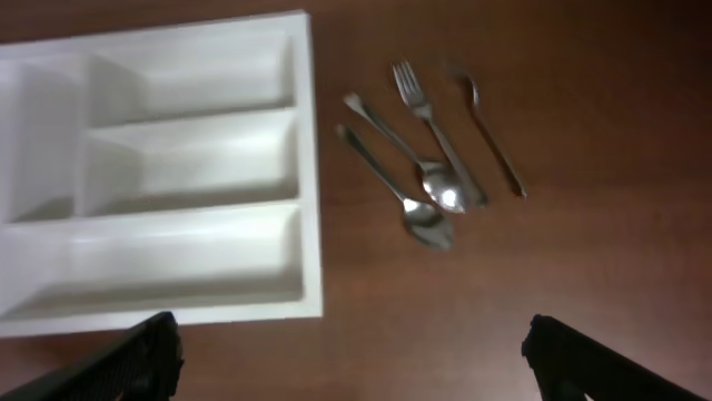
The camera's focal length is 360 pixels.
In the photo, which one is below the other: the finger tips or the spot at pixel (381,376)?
the spot at pixel (381,376)
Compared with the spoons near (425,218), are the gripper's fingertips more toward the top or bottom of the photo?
bottom
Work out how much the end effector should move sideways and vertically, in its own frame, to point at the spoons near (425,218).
0.080 meters right, 0.119 meters down
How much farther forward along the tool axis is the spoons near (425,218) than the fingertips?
0.292 meters
